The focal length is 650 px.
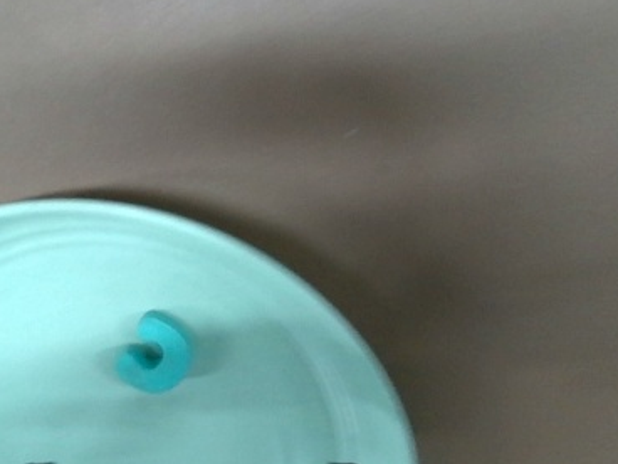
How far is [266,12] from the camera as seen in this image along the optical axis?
17.7cm

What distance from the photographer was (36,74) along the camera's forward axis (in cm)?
18.1

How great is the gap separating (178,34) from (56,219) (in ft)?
0.201

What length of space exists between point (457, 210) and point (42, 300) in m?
0.128

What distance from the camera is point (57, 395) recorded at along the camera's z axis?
208 millimetres

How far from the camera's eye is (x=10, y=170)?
19.0 centimetres

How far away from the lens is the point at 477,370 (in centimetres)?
21.1

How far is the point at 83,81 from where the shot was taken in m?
0.182

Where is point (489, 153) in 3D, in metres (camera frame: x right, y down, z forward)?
(0.050, -0.022, 0.190)

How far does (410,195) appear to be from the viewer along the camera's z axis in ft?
0.634

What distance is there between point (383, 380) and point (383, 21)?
97mm

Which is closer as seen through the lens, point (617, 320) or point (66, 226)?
point (66, 226)

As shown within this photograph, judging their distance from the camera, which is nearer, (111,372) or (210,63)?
(210,63)

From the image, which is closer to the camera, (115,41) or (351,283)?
(115,41)

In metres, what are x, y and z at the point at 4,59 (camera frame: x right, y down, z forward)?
(-0.088, -0.050, 0.180)

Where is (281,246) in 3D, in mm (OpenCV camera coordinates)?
(-9, 4, 197)

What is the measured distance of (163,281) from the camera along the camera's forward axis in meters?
0.190

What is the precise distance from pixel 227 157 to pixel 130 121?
3.0 cm

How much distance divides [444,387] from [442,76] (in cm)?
9.7

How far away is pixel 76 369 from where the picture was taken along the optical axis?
8.03 inches

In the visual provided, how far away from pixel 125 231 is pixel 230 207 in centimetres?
3.3
